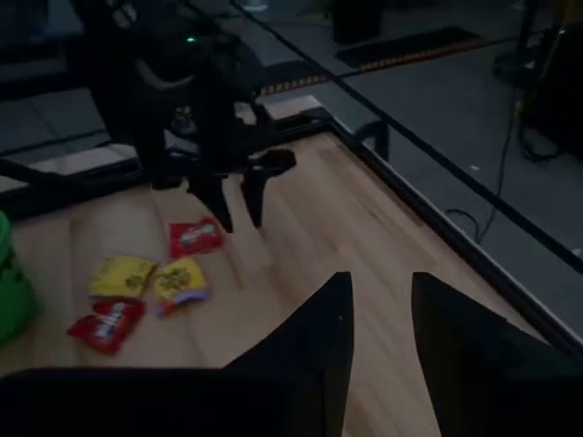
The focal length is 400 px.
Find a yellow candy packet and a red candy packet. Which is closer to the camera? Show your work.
Yellow candy packet: pixel (119, 279), depth: about 55.4 cm
Red candy packet: pixel (103, 328), depth: about 49.4 cm
Compare the depths: 49.4 < 55.4
Closer to the camera: red candy packet
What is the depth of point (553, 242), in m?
1.795
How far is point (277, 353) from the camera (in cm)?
6.2
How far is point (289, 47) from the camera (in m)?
3.663
